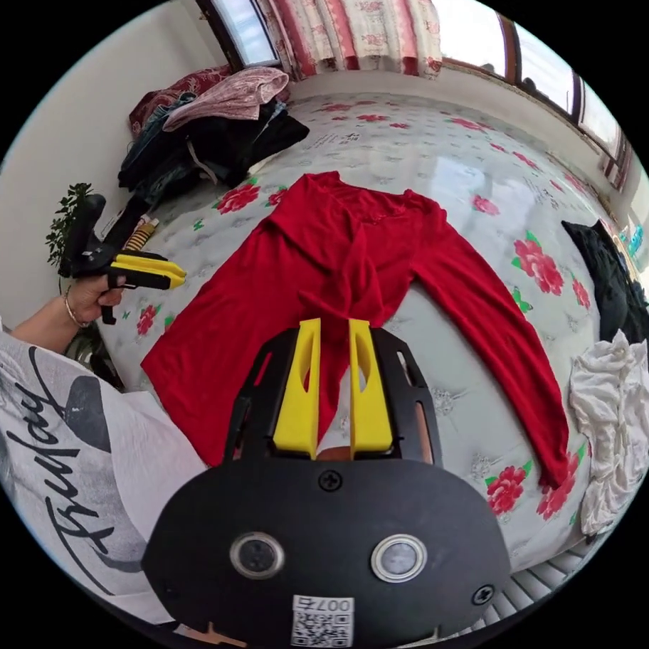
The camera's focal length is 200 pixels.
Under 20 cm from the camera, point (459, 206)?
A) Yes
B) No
B

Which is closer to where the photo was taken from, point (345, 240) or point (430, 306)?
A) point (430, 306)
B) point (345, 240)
A

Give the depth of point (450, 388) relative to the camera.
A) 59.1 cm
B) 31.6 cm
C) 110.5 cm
B

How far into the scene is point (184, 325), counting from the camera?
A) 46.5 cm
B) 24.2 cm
A

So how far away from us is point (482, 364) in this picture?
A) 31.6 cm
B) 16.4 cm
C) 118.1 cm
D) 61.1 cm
A

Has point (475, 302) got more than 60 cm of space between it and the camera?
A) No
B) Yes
A

